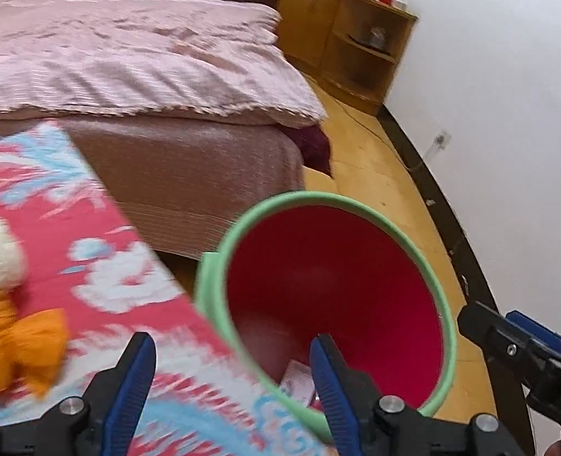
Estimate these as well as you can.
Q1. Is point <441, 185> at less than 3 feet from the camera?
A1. No.

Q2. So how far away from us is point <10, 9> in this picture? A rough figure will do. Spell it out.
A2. Four feet.

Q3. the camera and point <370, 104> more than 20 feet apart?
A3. No.

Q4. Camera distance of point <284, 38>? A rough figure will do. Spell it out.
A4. Eight feet.

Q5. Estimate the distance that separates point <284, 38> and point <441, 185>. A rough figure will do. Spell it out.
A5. Six feet.

